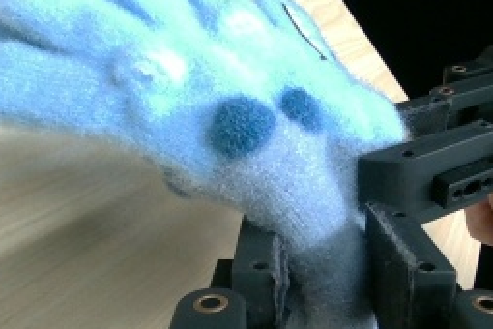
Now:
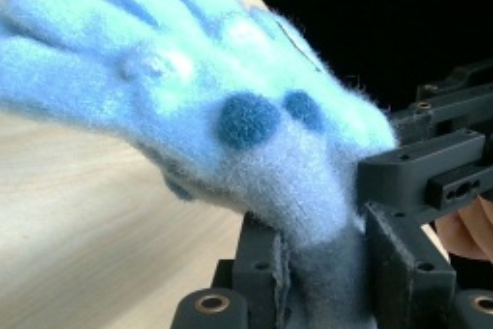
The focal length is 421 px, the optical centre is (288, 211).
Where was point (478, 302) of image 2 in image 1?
on the gripper
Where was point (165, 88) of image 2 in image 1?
moved
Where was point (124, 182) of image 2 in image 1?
hidden
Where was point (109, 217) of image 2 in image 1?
[34, 150]
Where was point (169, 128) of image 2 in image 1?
moved
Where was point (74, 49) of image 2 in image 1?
moved
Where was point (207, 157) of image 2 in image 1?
moved
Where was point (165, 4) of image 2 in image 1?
moved
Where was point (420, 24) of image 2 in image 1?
out of view
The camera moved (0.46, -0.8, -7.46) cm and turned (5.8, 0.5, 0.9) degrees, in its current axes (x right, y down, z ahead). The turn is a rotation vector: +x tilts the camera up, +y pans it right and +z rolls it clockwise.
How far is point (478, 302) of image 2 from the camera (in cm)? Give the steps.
Same point in image 1: it moves with the camera, so can't triangulate
Estimated depth ≈ 5.9 cm
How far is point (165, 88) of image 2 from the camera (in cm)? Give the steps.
Same point in image 1: it moved, so can't triangulate
Estimated depth ≈ 8.2 cm
